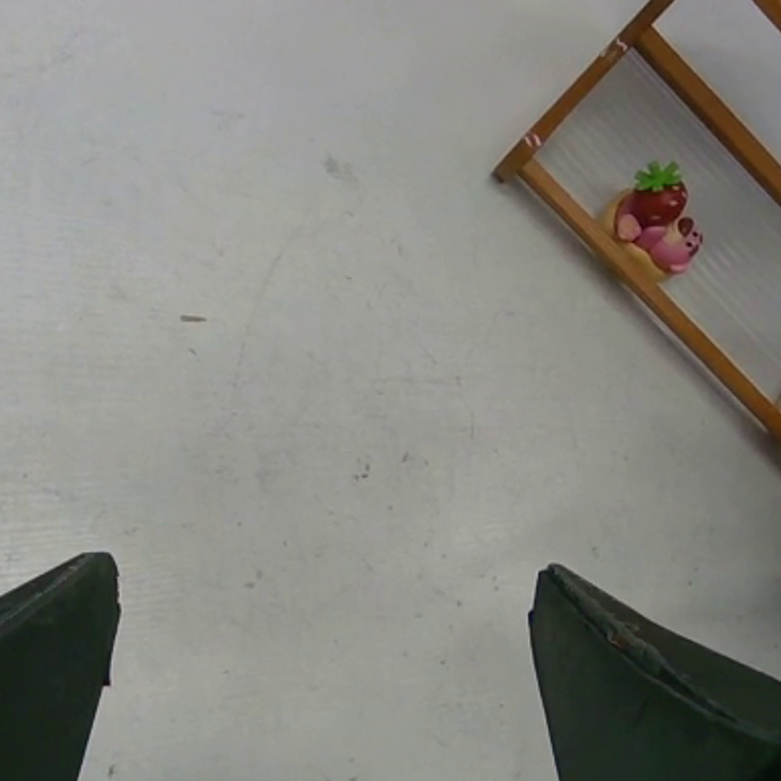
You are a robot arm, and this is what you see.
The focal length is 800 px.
Prompt: What depth would a depth sensor at the camera report for the strawberry-topped toy at pixel (656, 205)?
Response: From the lens, the strawberry-topped toy at pixel (656, 205) is about 45.7 cm away.

Prompt: Is the target, the strawberry-topped toy at pixel (656, 205), left or right of where the fingers are?
Response: With the gripper as reference, the strawberry-topped toy at pixel (656, 205) sits to the right.

